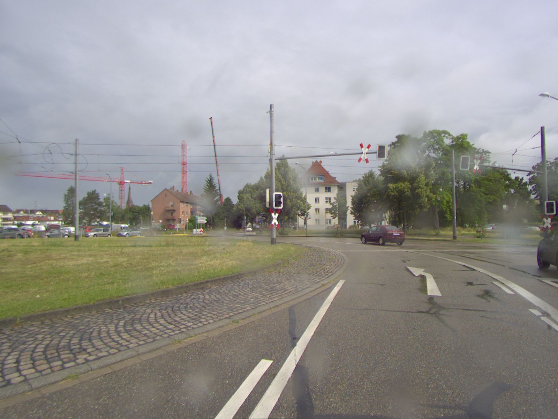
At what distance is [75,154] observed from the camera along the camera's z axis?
29.9 metres

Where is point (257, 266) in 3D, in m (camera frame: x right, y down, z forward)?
(-0.59, 1.52, 9.46)

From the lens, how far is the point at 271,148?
72.3 feet

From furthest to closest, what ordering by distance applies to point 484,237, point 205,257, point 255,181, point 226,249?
point 255,181 > point 484,237 > point 226,249 > point 205,257

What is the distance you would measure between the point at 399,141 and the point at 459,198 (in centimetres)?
1953

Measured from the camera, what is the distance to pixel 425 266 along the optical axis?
448 inches

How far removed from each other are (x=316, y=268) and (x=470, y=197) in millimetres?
50179

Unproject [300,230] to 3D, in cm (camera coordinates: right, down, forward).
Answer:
(383, 350, 6085)

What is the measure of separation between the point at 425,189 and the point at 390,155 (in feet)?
18.2

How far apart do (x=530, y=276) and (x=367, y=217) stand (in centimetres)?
4540

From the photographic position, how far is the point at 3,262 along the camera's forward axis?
378 inches

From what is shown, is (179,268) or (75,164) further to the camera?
(75,164)

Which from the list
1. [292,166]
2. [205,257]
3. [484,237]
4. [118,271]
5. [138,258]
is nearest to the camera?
[118,271]

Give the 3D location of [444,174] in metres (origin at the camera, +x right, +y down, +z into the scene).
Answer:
(19.75, -4.06, 41.70)

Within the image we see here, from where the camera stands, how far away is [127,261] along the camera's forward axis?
405 inches

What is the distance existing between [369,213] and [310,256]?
4288cm

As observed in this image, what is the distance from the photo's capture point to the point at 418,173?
37.7 m

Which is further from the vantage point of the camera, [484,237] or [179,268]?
[484,237]

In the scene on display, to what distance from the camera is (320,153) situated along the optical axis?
74.6ft

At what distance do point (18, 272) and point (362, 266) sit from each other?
30.6 feet

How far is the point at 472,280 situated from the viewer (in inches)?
337

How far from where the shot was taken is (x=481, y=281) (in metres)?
8.54

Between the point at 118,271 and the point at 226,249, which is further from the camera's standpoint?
the point at 226,249
